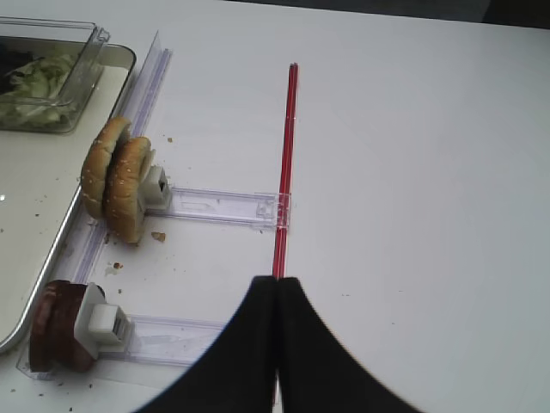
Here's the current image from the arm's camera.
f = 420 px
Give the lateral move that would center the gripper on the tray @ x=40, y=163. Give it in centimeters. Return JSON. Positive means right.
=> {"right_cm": -23.1}
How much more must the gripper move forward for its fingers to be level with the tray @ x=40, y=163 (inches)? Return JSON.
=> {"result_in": 11.7}
